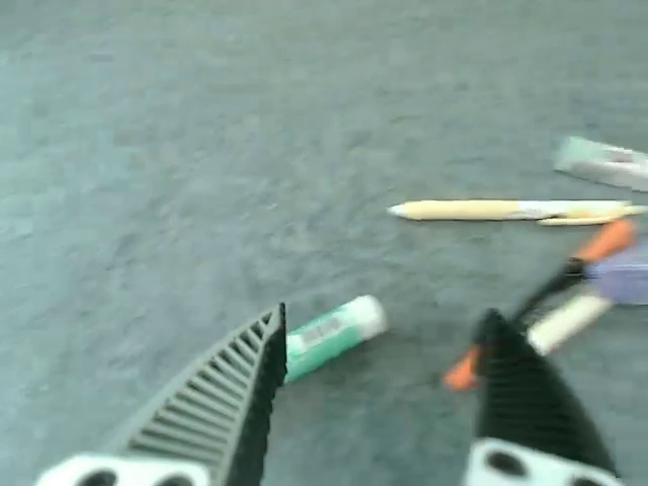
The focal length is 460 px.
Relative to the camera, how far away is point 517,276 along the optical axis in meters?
0.247

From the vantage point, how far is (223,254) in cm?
24.5

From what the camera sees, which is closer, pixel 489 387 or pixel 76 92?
pixel 489 387

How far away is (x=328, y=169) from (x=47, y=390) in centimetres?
18.4

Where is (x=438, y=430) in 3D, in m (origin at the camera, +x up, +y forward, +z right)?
(-0.084, 0.205, 0.052)

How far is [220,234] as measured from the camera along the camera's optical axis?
0.824ft

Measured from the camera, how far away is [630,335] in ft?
0.766

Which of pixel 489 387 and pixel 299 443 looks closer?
pixel 489 387

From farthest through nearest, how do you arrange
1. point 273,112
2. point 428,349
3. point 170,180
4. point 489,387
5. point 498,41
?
point 498,41 > point 273,112 > point 170,180 > point 428,349 > point 489,387

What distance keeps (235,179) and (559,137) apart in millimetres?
212

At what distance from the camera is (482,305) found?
23.8cm

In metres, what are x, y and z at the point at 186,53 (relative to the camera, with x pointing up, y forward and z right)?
(0.135, 0.326, -0.096)

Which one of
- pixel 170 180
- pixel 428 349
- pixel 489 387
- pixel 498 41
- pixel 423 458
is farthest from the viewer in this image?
pixel 498 41

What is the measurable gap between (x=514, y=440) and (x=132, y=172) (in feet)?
0.818

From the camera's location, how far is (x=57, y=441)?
0.194 metres

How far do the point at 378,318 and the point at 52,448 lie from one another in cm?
15.0

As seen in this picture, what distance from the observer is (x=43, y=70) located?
0.311 metres

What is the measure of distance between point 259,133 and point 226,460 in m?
0.241

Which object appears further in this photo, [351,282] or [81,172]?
[81,172]

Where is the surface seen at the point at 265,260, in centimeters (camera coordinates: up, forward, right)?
(-1.0, 24.4, -3.0)

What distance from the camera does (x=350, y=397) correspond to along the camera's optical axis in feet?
0.689

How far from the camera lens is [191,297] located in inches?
9.10

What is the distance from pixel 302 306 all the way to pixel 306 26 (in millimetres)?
227
